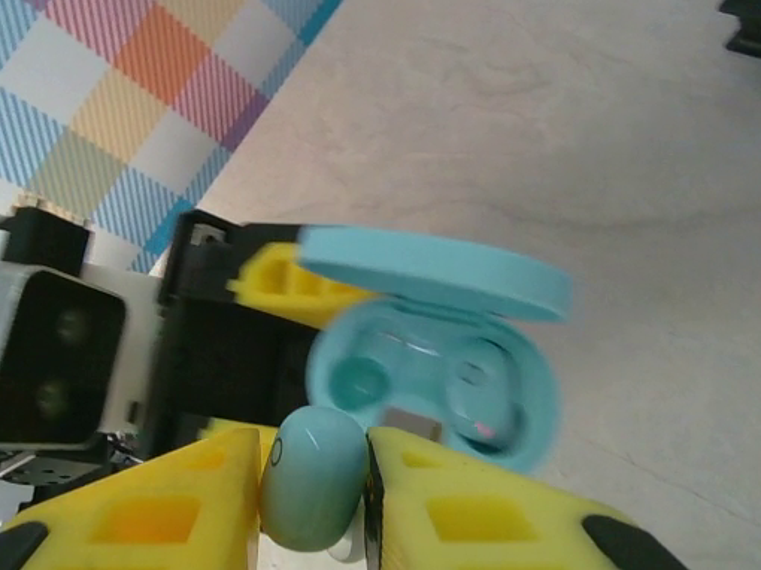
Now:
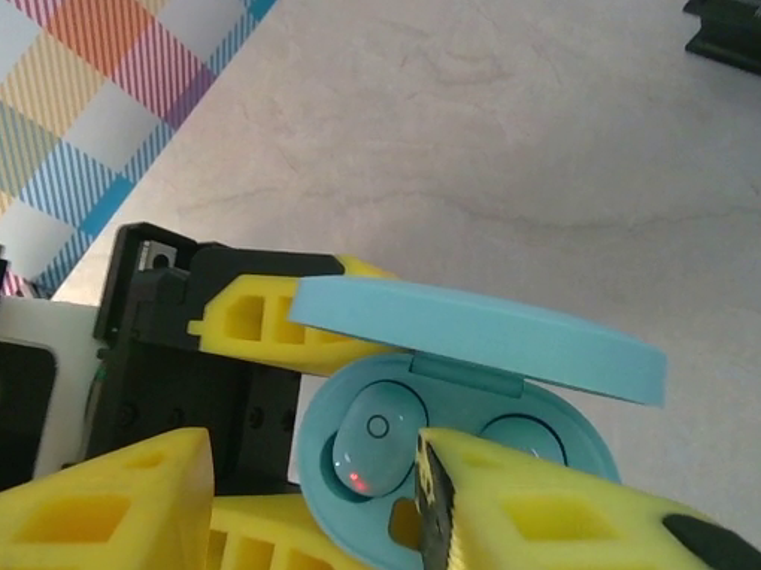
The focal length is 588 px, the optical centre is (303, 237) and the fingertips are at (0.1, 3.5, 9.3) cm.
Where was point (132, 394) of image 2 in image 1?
[185, 341]
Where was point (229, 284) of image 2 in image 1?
[258, 250]
